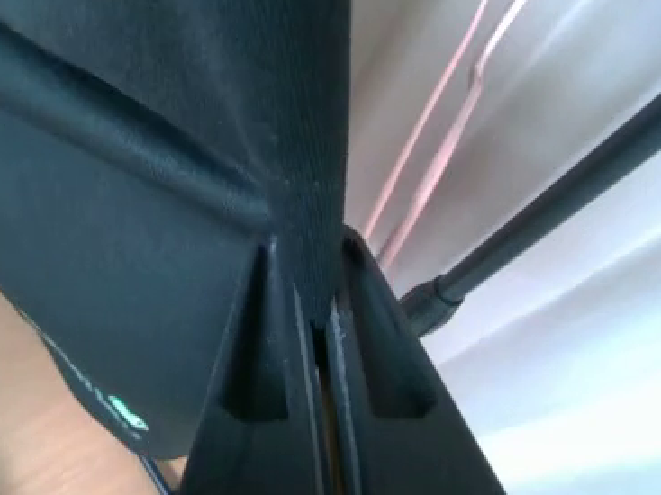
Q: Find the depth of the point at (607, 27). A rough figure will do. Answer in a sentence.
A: The distance between the camera and the point at (607, 27) comes out to 55 cm.
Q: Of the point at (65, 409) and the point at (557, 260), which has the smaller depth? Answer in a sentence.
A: Looking at the point at (65, 409) and the point at (557, 260), the camera sits closer to the point at (557, 260).
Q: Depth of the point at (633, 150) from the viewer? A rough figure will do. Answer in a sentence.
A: Relative to the camera, the point at (633, 150) sits at a depth of 28 cm.
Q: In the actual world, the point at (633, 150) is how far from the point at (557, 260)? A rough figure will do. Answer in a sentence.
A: The point at (633, 150) and the point at (557, 260) sit about 46 cm from each other.
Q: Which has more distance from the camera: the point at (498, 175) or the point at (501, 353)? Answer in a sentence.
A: From the camera's viewpoint, the farther of the point at (501, 353) and the point at (498, 175) is the point at (501, 353).
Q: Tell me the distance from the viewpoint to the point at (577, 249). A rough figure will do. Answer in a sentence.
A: The estimated depth of the point at (577, 249) from the camera is 69 cm.
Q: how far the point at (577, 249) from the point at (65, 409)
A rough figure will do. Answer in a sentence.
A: The vector from the point at (577, 249) to the point at (65, 409) has a length of 91 cm.
